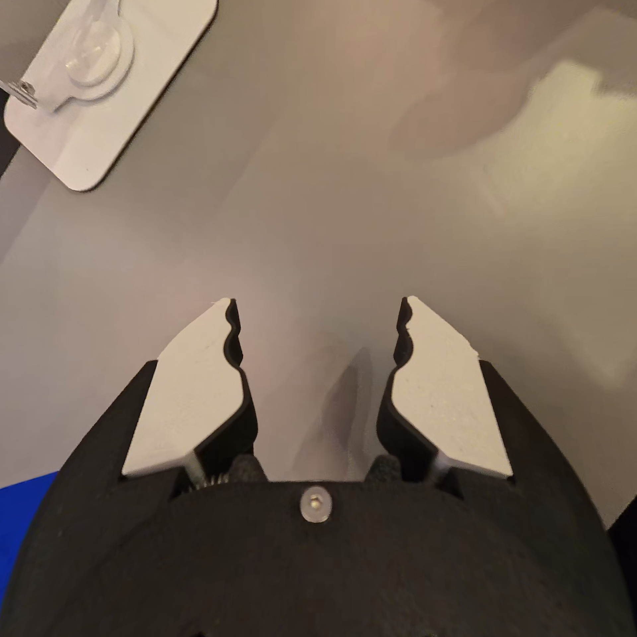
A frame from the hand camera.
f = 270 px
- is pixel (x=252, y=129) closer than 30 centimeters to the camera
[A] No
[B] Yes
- B
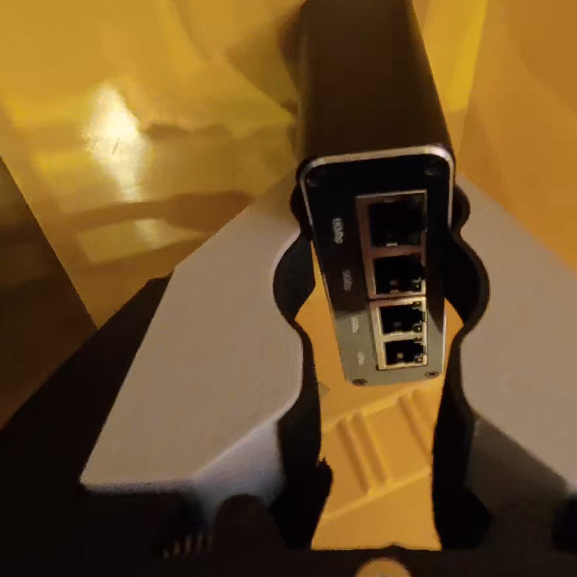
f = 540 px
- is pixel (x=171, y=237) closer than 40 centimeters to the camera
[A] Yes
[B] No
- A
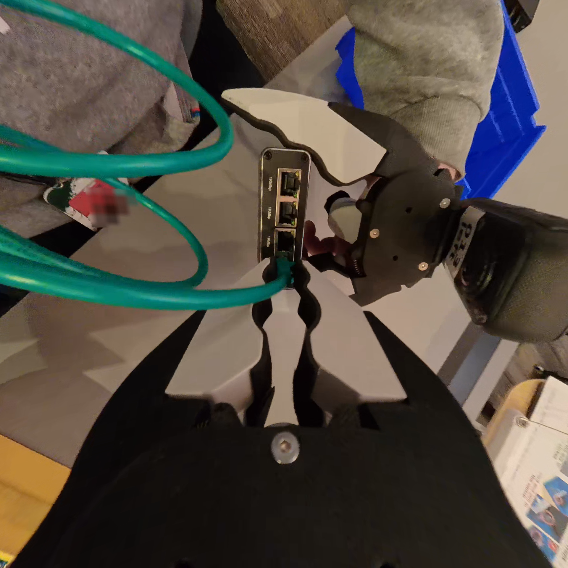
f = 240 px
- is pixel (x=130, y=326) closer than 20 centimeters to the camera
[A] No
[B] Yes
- A
